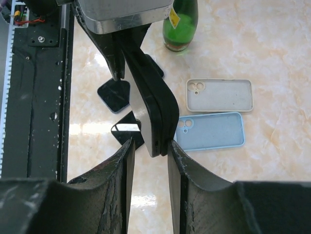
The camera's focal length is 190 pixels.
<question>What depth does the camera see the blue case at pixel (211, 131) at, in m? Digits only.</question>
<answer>0.419</answer>
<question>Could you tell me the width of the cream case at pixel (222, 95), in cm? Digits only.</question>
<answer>7.6</answer>
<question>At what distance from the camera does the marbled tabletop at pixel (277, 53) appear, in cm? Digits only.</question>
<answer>44.9</answer>
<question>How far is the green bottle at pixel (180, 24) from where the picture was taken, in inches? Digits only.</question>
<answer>13.5</answer>
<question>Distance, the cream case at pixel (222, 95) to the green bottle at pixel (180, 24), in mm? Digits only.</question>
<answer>180</answer>
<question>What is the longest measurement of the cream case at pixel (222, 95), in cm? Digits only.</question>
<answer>15.2</answer>
